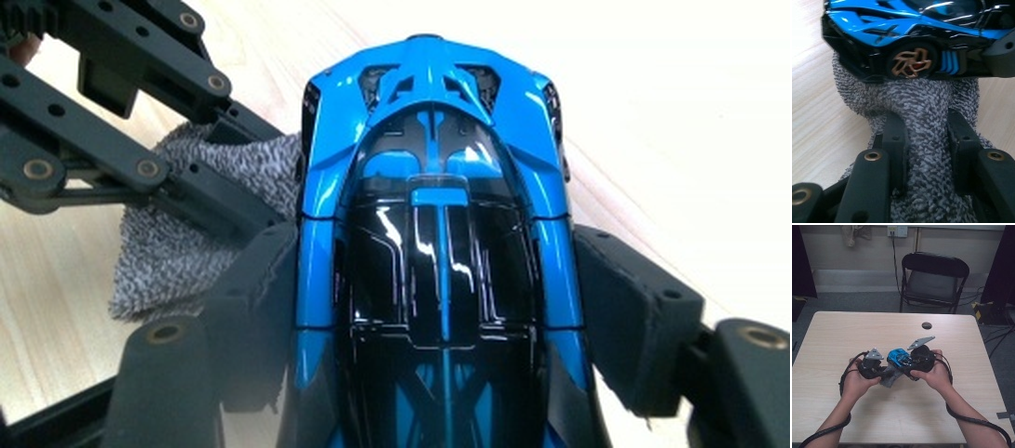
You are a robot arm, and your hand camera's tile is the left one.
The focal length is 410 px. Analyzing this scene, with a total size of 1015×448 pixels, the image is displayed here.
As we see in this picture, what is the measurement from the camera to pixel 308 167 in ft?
0.28

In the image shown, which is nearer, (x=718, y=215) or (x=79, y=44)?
(x=79, y=44)

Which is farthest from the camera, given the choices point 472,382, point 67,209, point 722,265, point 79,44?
point 67,209

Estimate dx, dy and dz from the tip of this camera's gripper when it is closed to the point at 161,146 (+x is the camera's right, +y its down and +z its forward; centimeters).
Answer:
(-8.8, -3.3, 2.5)

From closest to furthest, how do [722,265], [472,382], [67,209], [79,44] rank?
1. [472,382]
2. [79,44]
3. [722,265]
4. [67,209]

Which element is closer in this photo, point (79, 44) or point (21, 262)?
point (79, 44)

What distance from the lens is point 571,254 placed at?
82 millimetres

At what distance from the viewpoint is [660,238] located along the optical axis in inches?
7.97

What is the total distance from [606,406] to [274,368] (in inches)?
6.19

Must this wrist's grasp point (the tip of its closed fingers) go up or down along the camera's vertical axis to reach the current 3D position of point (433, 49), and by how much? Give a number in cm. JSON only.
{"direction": "up", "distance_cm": 4.9}

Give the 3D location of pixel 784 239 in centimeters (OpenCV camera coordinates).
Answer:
(19.4, 0.8, 20.0)

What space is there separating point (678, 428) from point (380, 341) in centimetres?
16.2

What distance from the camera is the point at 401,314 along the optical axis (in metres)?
0.08

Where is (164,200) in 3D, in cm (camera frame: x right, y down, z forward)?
(-6.5, -0.6, 11.5)

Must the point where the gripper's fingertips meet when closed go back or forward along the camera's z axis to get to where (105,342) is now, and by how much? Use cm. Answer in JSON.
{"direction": "forward", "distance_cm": 7.7}

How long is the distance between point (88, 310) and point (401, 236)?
19.5cm

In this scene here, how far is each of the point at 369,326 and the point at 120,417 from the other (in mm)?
41

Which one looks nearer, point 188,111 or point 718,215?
point 188,111

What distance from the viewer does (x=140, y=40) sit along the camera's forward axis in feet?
0.39

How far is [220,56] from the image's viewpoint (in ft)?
0.88

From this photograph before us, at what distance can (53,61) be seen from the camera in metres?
0.27

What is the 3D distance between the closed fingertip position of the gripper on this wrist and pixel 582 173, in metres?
0.15

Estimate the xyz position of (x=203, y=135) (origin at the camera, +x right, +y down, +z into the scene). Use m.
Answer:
(-0.064, -0.030, 0.136)

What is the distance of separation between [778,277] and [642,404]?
18.6 cm

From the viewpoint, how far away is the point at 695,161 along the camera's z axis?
0.22 m

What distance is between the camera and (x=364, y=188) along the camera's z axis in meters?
0.08

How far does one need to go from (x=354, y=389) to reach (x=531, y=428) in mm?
34
